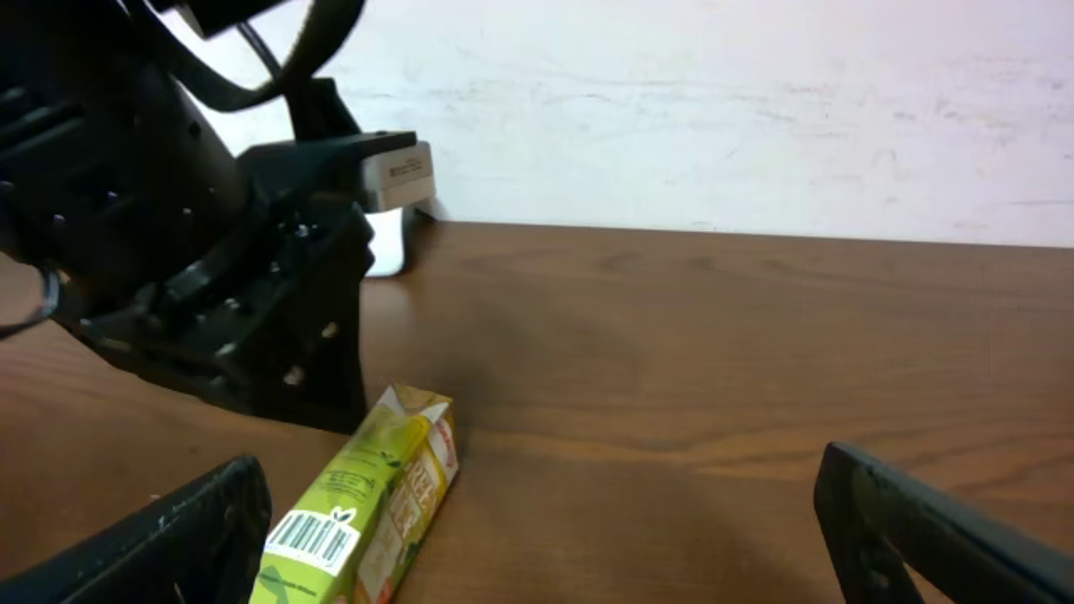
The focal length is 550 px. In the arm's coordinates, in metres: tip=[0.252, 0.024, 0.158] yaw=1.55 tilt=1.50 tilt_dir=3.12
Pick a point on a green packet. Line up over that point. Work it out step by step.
Green packet: pixel (344, 539)
Spot straight below the gripper: below the image
Gap right in the image ≈ -0.076 m
Gap up in the image ≈ 0.072 m
Image right, in the arm's axes = (cos(yaw), sin(yaw)) = (cos(1.55), sin(1.55)) = (0.021, 1.000)
Image up, in the arm's axes = (-sin(yaw), cos(yaw)) = (-1.000, 0.021)
Move = gap right × image right + gap up × image up = -0.076 × (0.021, 1.000) + 0.072 × (-1.000, 0.021) = (-0.074, -0.074) m
New position = tip + move = (0.252, 0.024) + (-0.074, -0.074) = (0.178, -0.050) m
Length of the move = √((-0.074)² + (-0.074)²) = 0.105 m
Lined up already (within 0.02 m)? 0.105 ≥ 0.02, so no
